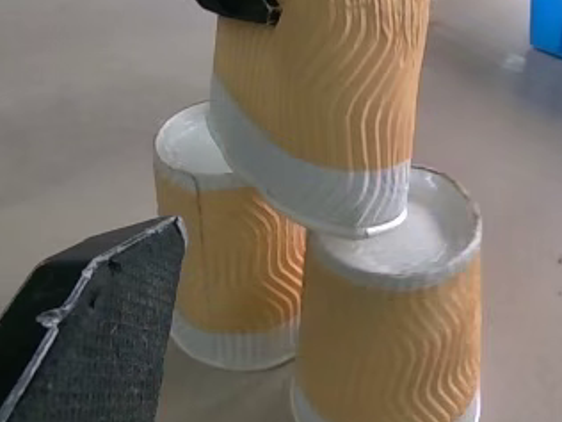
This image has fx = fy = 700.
Distance, the spot at (x=338, y=52) to the spot at (x=192, y=419)? Measure in centimetres. Answer in JSON.
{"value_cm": 15.3}
top cup visible? Answer in JSON.
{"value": true}
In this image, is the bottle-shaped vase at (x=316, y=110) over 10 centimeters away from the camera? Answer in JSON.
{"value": null}
